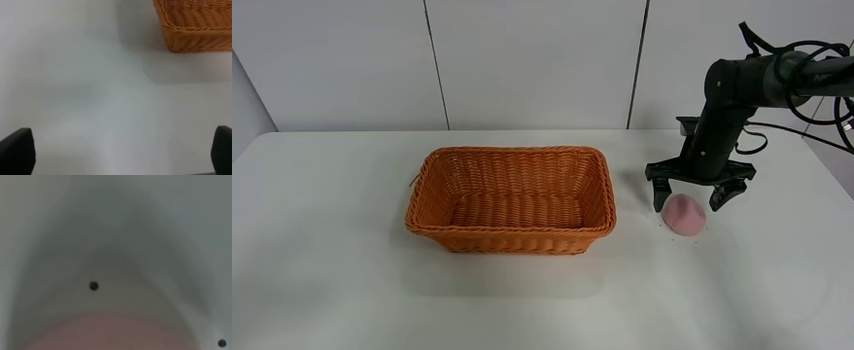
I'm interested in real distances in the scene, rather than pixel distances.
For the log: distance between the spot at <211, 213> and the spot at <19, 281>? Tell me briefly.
Looks like 5.8 cm.
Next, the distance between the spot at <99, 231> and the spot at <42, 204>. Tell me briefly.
The distance is about 1.7 cm.
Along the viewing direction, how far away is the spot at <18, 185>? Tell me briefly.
13.0 cm or so.
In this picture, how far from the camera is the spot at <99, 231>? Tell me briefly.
Maybe 13.4 cm.
